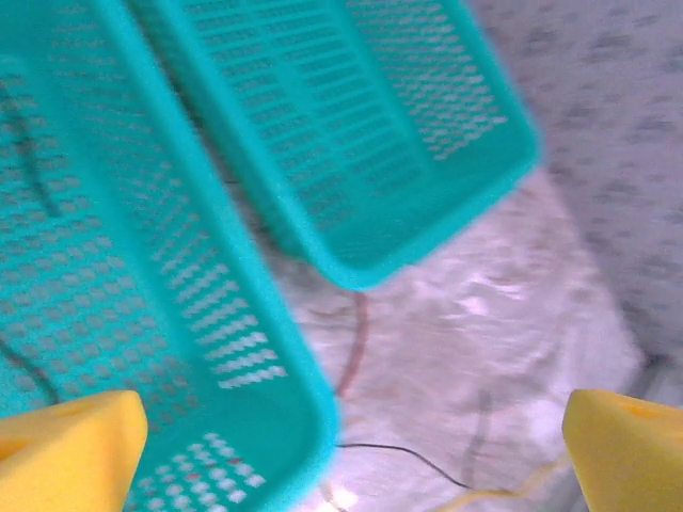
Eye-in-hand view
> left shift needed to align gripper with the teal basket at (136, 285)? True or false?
True
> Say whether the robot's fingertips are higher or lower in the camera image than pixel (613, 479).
Higher
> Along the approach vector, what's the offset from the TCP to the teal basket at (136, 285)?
172 millimeters
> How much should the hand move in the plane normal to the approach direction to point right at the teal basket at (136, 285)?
Left: 144 millimeters / down: 65 millimeters
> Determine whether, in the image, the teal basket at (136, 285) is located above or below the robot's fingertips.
Above
